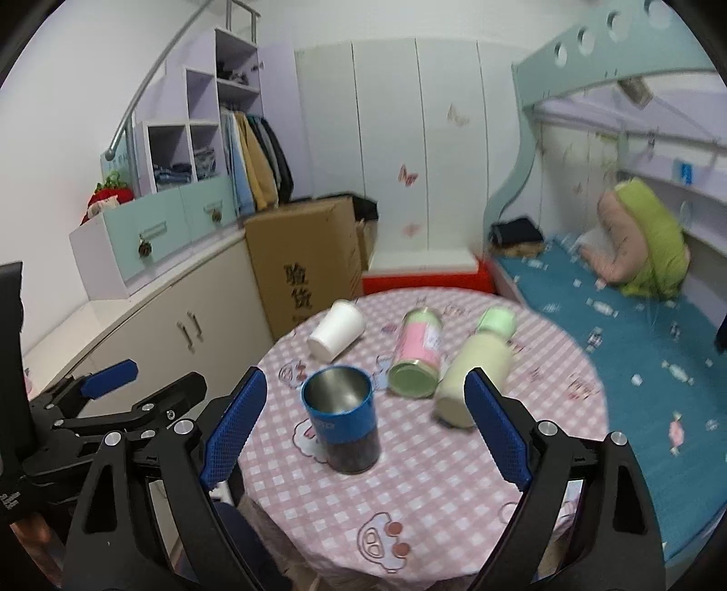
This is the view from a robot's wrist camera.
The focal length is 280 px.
By my estimate, pixel column 444, row 207 is 167 centimetres from the camera.
Pixel column 478, row 142 appears at a camera distance of 144 centimetres.
In camera coordinates, pixel column 346, row 173 has a depth of 166 centimetres.
The range from the camera to pixel column 496, row 172 is 151 centimetres.
